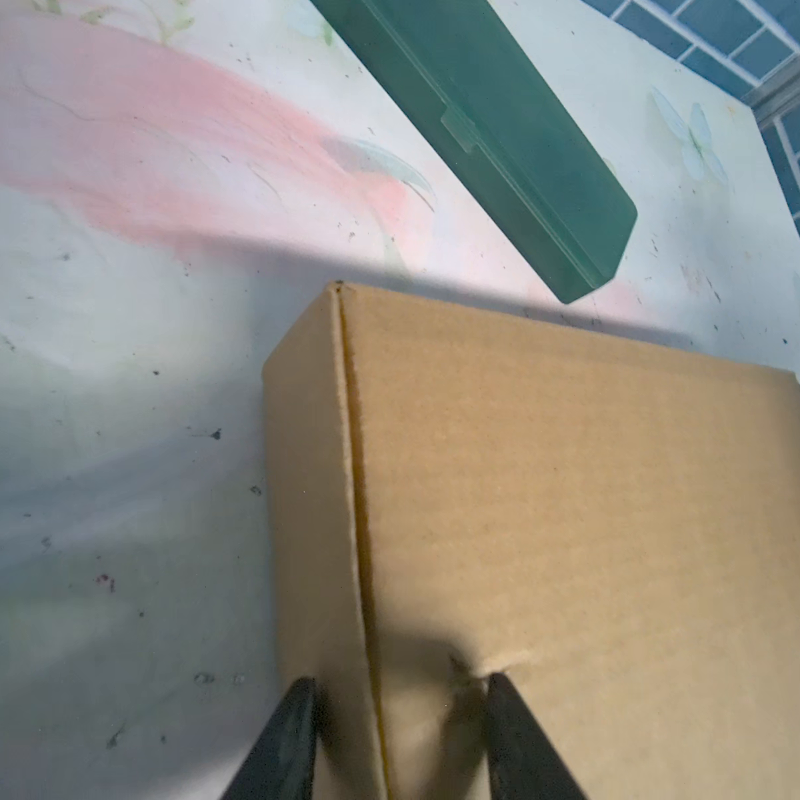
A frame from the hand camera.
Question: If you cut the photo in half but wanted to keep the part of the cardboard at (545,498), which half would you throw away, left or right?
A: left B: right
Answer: A

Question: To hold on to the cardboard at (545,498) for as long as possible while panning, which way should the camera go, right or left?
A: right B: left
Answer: A

